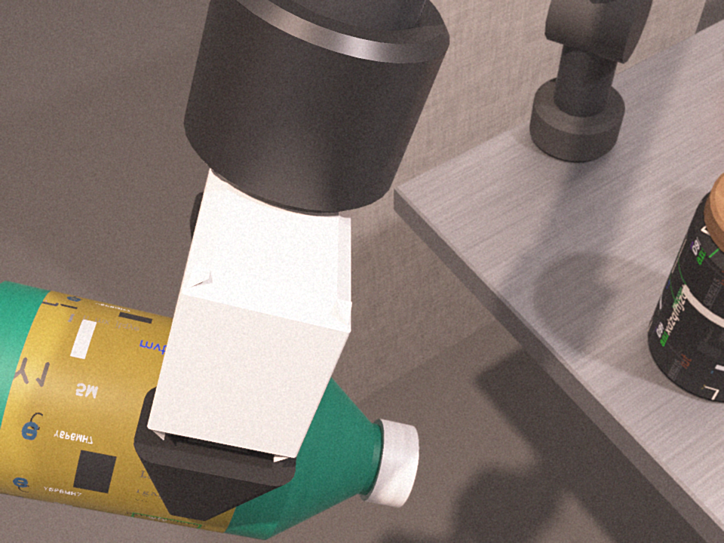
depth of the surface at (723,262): 44.4 cm
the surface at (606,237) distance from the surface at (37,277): 131.5 cm
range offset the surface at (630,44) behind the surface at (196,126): 37.1 cm
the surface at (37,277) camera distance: 164.9 cm
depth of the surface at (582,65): 59.9 cm
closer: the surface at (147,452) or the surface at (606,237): the surface at (147,452)
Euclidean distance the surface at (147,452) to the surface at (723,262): 33.6 cm
